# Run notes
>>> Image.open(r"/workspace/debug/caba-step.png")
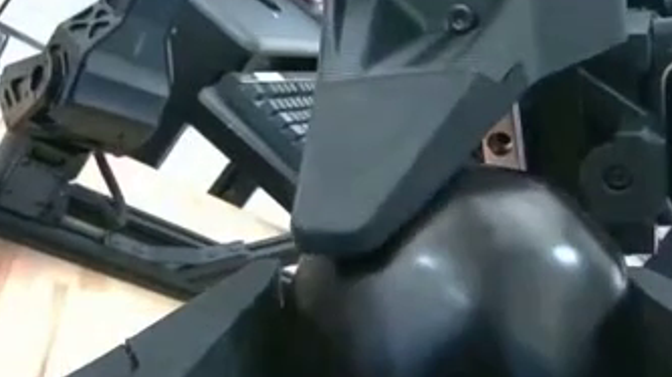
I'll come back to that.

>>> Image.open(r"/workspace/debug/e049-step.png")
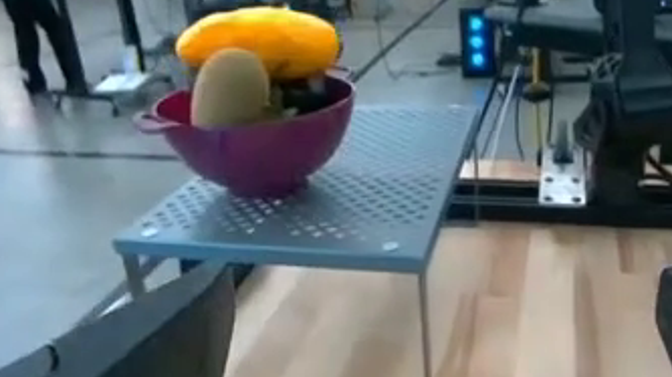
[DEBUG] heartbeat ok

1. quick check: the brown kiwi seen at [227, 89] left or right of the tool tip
Left.
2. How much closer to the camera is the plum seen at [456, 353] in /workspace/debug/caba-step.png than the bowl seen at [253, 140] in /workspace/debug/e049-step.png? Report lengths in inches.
13.3 in.
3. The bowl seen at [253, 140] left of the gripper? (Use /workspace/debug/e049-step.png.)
Yes.
